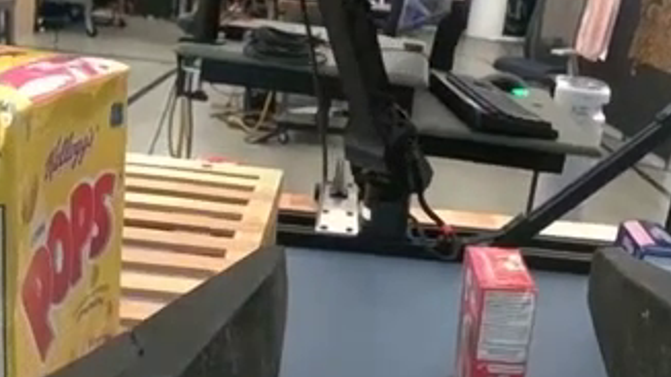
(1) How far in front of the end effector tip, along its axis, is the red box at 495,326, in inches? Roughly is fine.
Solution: 12 inches ahead.
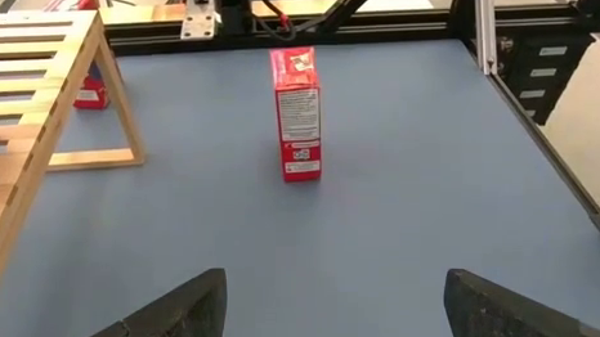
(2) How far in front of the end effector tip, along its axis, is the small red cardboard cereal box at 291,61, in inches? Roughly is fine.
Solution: 13 inches ahead.
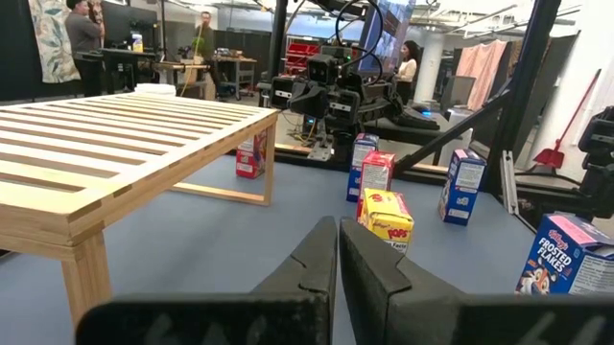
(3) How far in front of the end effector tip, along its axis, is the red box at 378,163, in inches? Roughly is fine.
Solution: 13 inches ahead.
